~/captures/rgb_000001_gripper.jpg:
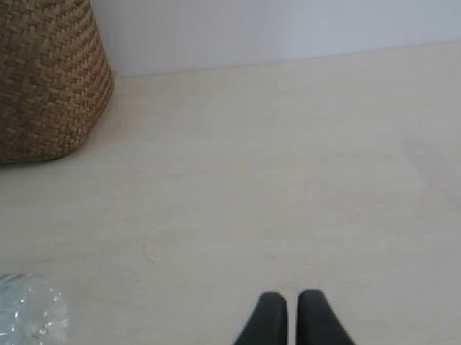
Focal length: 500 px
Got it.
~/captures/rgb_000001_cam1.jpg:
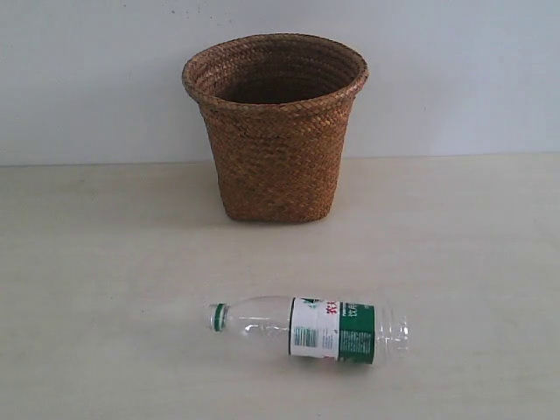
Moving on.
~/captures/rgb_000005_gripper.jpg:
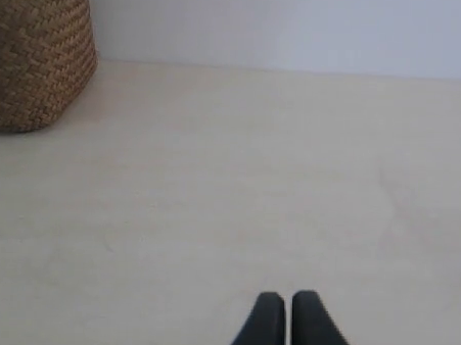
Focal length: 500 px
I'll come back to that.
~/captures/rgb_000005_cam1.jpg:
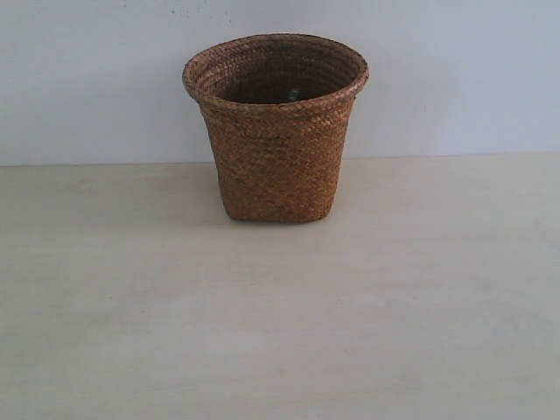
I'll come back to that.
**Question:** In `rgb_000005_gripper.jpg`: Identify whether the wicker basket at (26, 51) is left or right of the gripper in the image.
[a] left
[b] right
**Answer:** [a] left

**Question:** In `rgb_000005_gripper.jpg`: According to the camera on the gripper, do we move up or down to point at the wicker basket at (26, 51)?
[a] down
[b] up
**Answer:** [b] up

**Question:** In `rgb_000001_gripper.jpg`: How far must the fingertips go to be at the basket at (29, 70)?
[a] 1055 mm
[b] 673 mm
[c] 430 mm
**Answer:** [c] 430 mm

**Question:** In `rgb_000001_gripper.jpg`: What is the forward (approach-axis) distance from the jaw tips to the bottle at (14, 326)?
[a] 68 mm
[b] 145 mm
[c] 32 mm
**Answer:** [b] 145 mm

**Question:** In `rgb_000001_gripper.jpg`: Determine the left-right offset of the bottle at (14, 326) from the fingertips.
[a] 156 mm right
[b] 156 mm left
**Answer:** [b] 156 mm left

